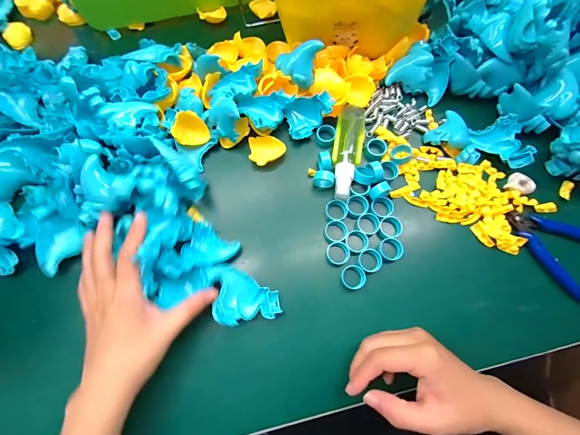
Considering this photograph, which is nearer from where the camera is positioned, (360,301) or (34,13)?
(360,301)

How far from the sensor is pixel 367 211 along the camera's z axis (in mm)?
328

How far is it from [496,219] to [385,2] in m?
0.282

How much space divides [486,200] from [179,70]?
0.429 metres

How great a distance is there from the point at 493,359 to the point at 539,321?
2.50 inches

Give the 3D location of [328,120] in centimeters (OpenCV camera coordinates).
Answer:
(5.0, -12.6, 36.3)

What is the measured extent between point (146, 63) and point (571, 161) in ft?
1.742

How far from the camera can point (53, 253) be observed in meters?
0.314

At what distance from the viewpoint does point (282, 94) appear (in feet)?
1.166

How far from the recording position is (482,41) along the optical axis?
34.7 cm

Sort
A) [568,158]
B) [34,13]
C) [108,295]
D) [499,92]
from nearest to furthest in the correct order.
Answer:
1. [108,295]
2. [568,158]
3. [499,92]
4. [34,13]

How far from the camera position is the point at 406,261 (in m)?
0.336

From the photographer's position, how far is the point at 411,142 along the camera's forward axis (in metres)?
0.381

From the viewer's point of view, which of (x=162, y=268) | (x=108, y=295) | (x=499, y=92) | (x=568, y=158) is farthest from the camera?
(x=499, y=92)

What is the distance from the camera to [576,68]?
1.078 feet

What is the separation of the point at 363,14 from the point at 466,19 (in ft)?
0.459

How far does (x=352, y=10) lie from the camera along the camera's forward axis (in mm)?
335

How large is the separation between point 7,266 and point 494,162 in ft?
1.901

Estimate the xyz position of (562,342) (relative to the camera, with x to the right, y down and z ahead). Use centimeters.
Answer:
(28.1, 12.9, 28.7)

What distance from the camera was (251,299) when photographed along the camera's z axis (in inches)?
12.02

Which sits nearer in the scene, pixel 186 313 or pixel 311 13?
pixel 186 313

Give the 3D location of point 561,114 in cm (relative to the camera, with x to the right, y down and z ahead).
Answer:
(32.7, -12.4, 33.6)

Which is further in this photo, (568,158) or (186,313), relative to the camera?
(568,158)
